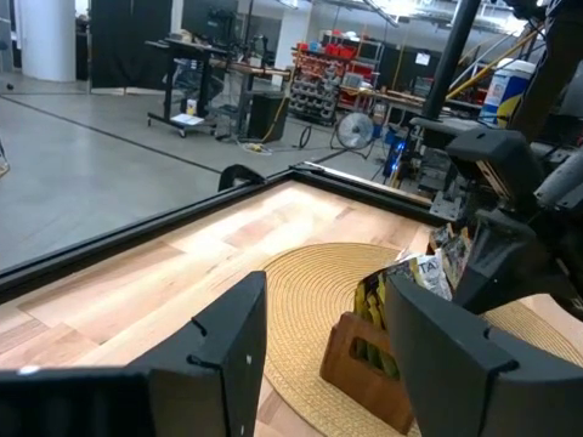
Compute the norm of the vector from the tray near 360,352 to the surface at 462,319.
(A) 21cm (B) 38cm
A
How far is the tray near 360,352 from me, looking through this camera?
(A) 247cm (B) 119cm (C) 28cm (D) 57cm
C
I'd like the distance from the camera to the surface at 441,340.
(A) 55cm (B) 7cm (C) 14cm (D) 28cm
B
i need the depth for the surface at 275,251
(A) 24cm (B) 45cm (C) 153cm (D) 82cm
B
